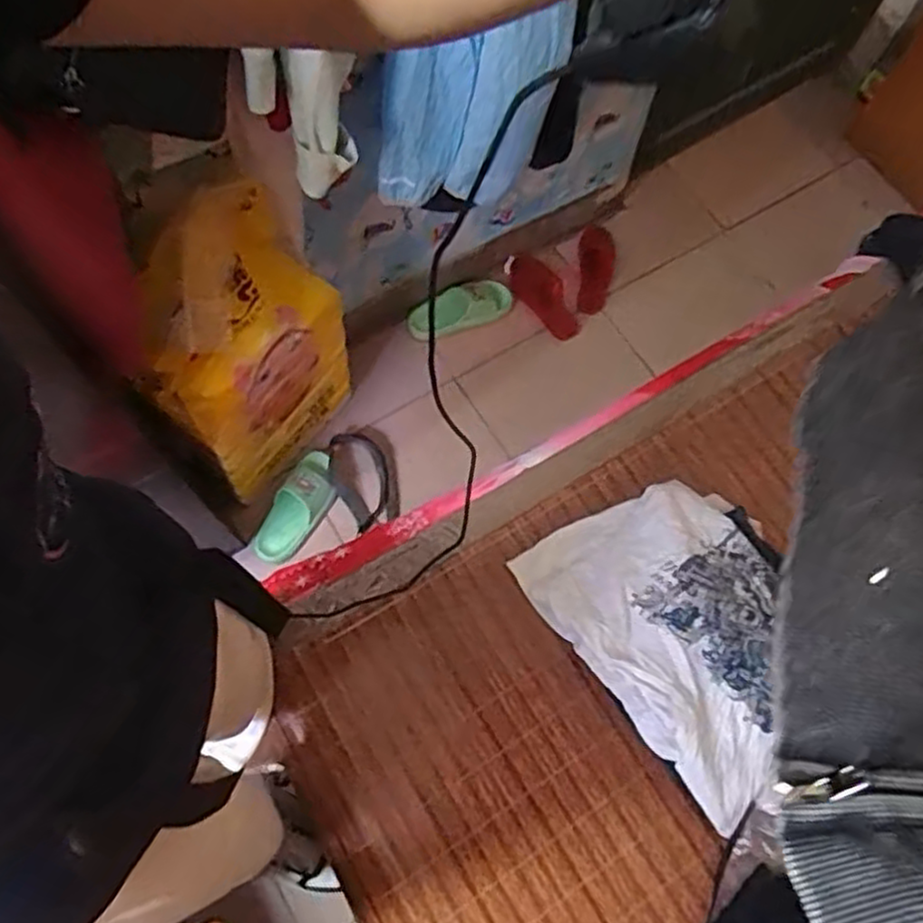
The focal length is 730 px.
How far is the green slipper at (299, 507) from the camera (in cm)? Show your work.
Opposite edges: (330, 455), (259, 559)
Actual size parallel to the image plane ≈ 24.9 cm
Size in pixels = √((330 − 259)² + (559 − 455)²) = 126 px
Depth = focal length × actual size ÷ size in pixels = 730 × 24.9 ÷ 126 = 144.3 cm
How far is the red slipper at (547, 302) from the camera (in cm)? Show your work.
Opposite edges: (509, 258), (580, 330)
Actual size parallel to the image plane ≈ 22.9 cm
Size in pixels = √((580 − 509)² + (330 − 258)²) = 101 px
Depth = focal length × actual size ÷ size in pixels = 730 × 22.9 ÷ 101 = 165.5 cm
